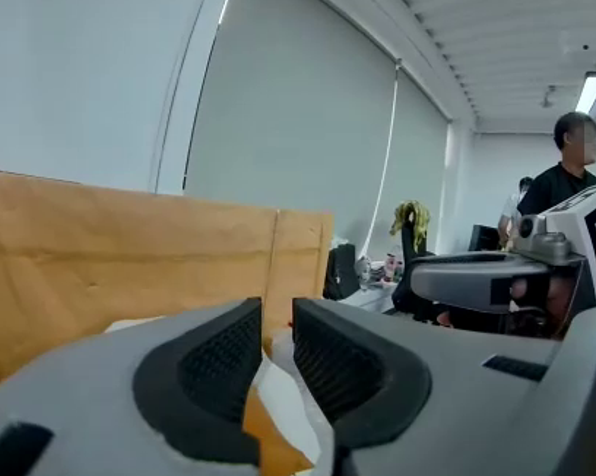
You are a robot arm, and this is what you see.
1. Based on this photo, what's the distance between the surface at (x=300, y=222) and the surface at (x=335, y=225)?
0.63 m
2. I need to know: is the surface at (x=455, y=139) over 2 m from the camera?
yes
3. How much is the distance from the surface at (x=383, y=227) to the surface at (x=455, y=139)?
2.41 m
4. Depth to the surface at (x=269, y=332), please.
1.15 m
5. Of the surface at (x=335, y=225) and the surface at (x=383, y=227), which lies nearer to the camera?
the surface at (x=335, y=225)
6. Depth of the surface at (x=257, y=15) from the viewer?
0.87 m
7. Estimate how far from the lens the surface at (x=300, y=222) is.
1.13 m
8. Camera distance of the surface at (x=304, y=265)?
1.20 m
